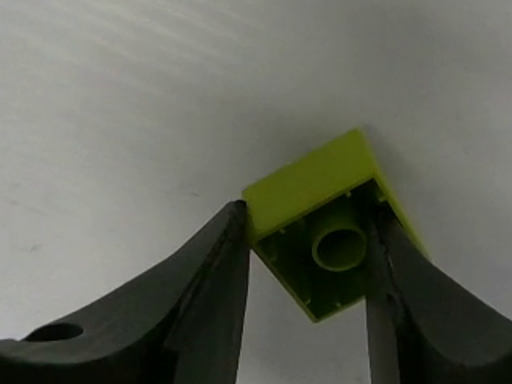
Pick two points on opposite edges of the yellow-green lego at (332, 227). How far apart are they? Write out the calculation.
Real size: about 3.2 cm
Edge pixels: (266, 263), (393, 195)
Size in pixels = sqrt((393 - 266)^2 + (263 - 195)^2) = 144 px
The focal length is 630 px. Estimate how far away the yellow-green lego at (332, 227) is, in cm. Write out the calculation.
Distance from the camera = focal length * real size / size in pixels = 630 * 3.2 / 144 = 14.0 cm
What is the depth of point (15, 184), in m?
0.170
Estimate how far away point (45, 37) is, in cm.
15.1
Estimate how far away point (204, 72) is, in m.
0.154
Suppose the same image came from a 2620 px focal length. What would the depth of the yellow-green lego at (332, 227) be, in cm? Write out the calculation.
Distance from the camera = focal length * real size / size in pixels = 2620 * 3.2 / 144 = 58.2 cm
